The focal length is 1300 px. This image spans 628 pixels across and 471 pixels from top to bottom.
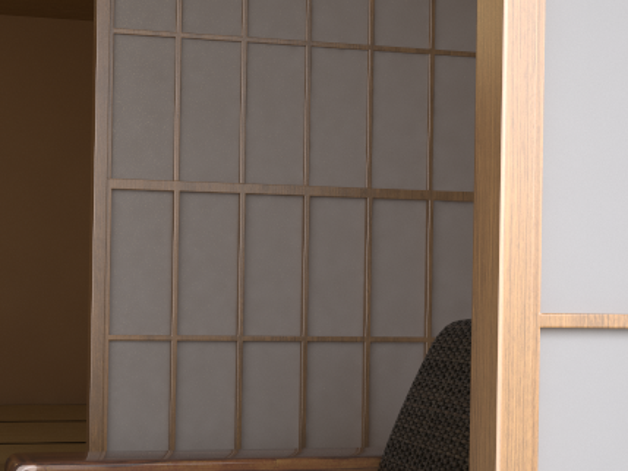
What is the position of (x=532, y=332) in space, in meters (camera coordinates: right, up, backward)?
(0.14, -0.07, -0.88)

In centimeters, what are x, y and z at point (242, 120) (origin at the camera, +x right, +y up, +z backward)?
(-14, 23, -256)

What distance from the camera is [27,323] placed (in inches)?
324

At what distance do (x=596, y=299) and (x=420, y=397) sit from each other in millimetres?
1636

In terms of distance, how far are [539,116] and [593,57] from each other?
276 centimetres

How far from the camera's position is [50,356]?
8.26 meters

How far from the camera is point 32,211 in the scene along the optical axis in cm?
826

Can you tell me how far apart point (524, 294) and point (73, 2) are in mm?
7295

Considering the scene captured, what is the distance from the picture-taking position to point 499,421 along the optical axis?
867 millimetres

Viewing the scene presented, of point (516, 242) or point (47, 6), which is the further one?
point (47, 6)

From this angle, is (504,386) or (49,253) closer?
(504,386)

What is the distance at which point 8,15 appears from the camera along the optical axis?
8.24 meters

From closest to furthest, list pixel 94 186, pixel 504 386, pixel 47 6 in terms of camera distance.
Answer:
1. pixel 504 386
2. pixel 94 186
3. pixel 47 6

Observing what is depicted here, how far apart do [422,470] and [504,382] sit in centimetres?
114

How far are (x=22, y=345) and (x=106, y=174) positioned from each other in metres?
5.99

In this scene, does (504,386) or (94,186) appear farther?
(94,186)

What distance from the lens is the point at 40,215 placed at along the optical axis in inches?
325

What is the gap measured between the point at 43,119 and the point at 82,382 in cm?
173

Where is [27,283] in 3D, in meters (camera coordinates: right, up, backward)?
(-1.84, -0.31, -8.23)

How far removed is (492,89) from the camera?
887 mm

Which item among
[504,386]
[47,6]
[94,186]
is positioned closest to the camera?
[504,386]

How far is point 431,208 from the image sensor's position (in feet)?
8.79

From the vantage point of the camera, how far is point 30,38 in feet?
27.2
